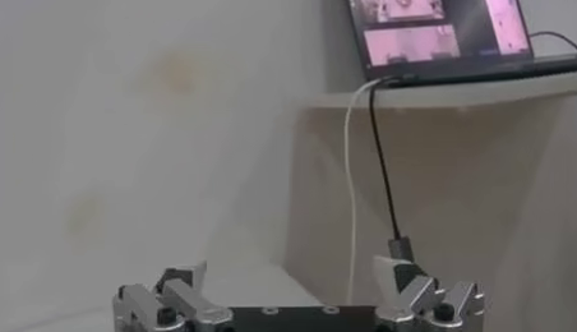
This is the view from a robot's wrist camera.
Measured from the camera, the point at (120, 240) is 600 millimeters away.
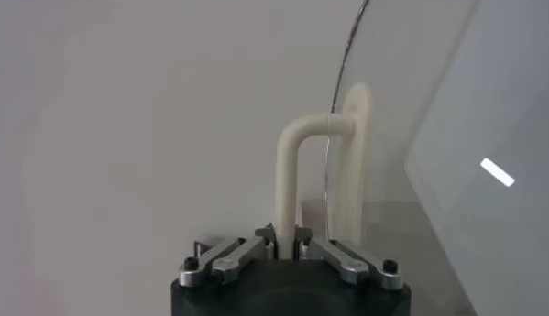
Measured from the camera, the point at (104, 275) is 1045 millimeters away.
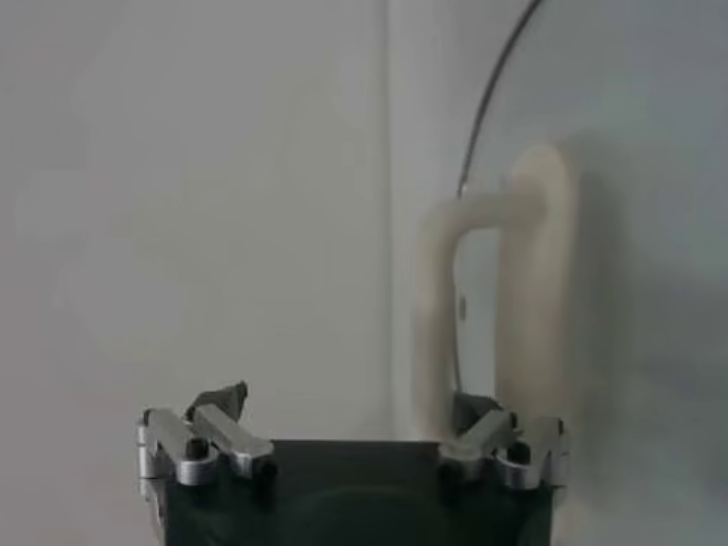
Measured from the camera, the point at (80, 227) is 501 millimeters away.
